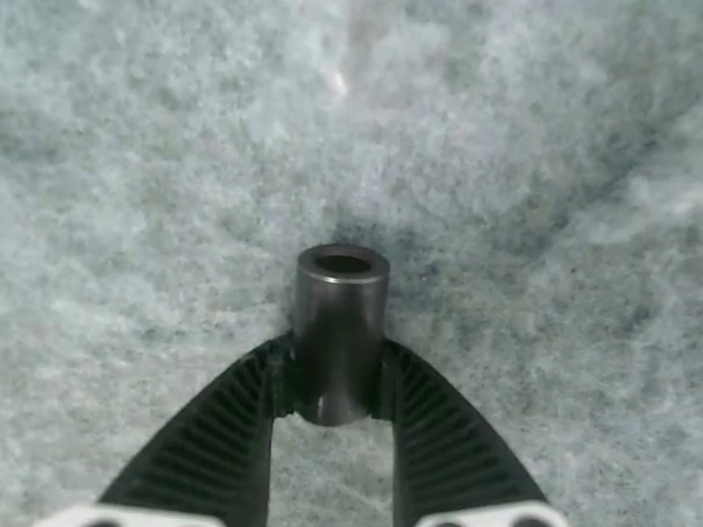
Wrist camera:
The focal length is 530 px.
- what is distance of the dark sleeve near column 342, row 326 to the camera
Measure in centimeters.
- ~10.3 centimeters.
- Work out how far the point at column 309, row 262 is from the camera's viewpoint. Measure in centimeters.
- ~10.4 centimeters.
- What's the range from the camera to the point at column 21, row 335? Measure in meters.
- ~0.122 meters.
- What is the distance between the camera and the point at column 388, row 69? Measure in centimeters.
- ~10.8 centimeters.
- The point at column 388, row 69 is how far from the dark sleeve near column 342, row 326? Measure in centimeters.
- ~5.3 centimeters.
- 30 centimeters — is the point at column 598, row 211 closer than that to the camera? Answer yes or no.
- Yes.
